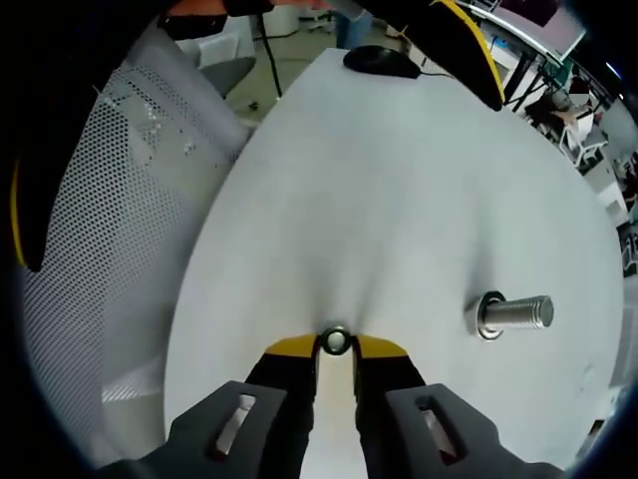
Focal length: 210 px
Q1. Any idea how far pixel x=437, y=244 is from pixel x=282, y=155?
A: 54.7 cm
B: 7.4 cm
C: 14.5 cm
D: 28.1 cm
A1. C

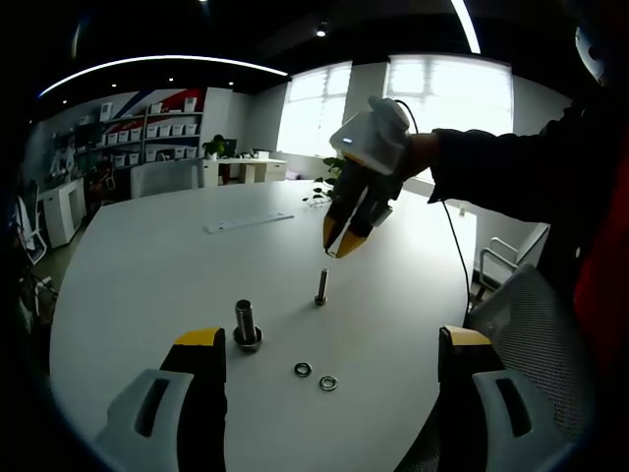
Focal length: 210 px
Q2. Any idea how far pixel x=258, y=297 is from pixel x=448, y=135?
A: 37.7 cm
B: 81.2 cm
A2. A

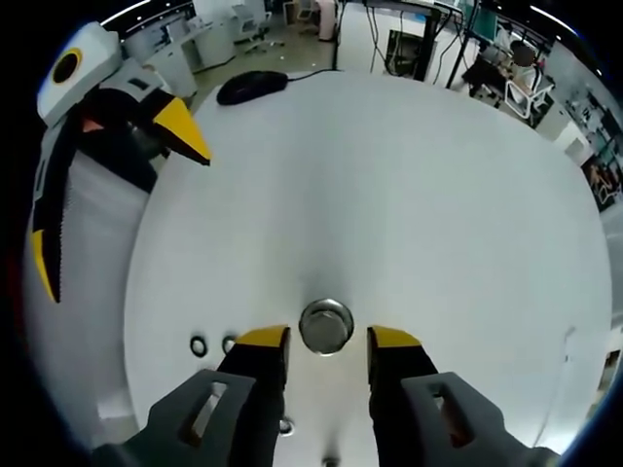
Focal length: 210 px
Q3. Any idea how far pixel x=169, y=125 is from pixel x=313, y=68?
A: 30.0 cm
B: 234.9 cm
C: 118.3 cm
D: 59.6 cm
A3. B

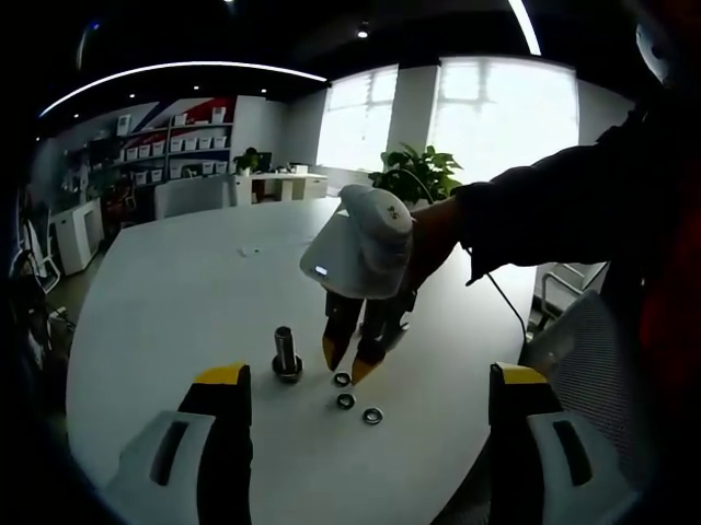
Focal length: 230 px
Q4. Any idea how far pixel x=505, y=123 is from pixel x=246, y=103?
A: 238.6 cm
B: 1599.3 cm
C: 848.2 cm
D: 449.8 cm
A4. D

